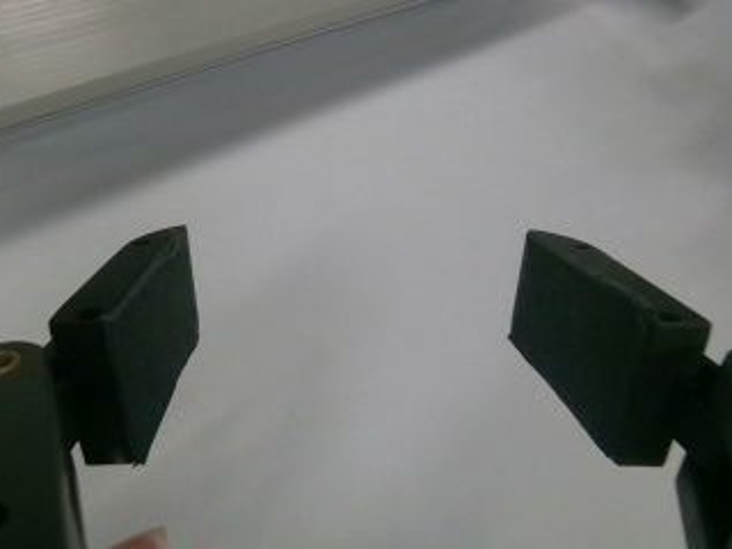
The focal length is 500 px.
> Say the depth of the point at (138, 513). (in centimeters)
Roughly 13.7 centimeters
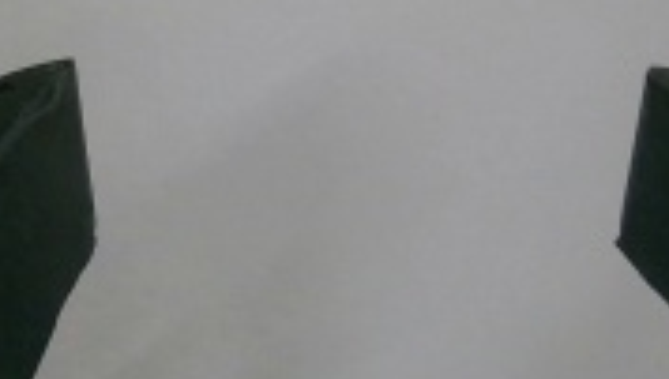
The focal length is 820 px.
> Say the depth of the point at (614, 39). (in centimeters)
Roughly 22.5 centimeters
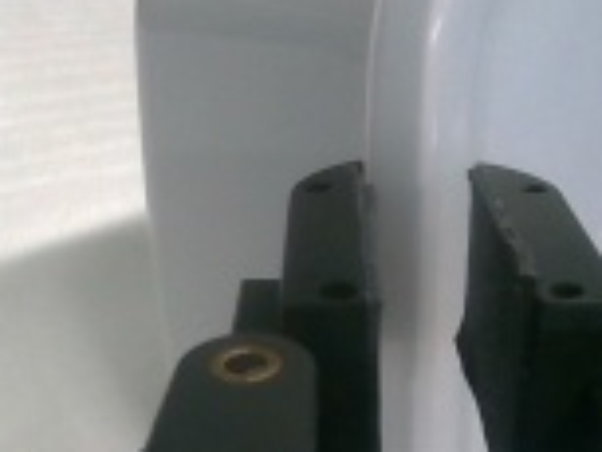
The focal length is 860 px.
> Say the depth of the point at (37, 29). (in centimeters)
Roughly 49.2 centimeters
